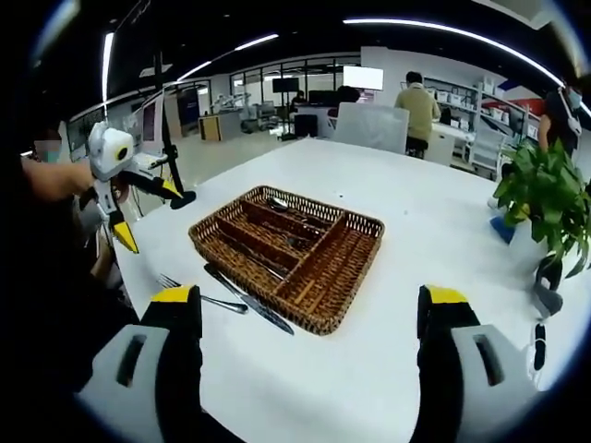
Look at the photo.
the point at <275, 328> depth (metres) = 0.250
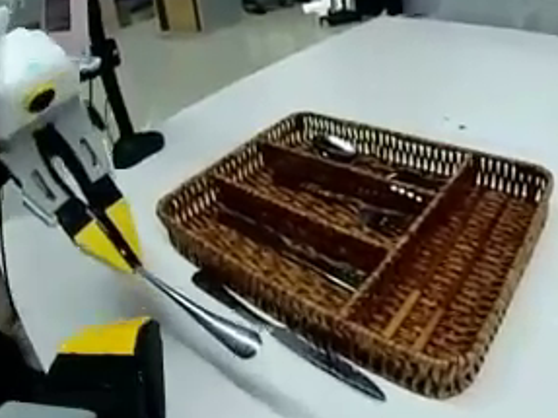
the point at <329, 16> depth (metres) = 4.211
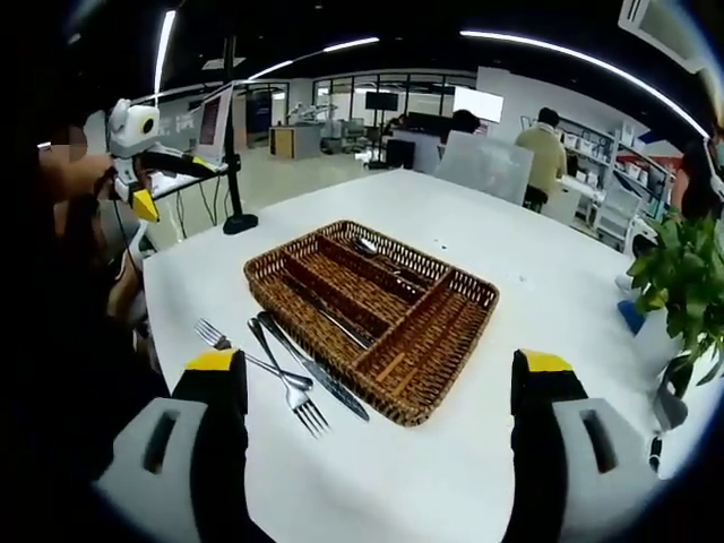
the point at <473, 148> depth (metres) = 1.011
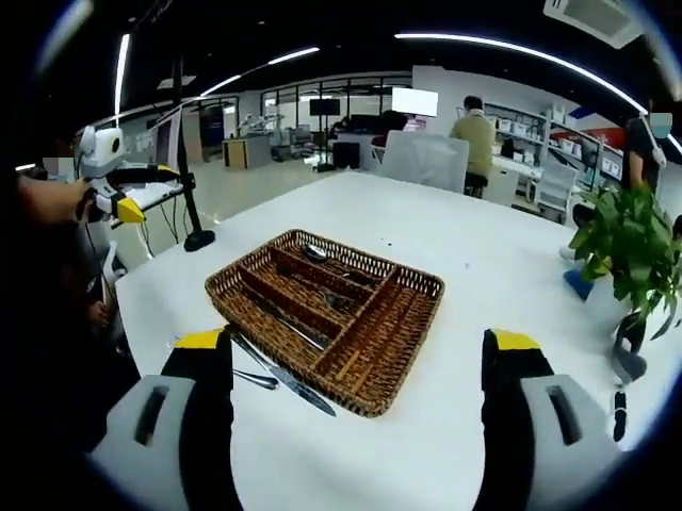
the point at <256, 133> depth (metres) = 4.858
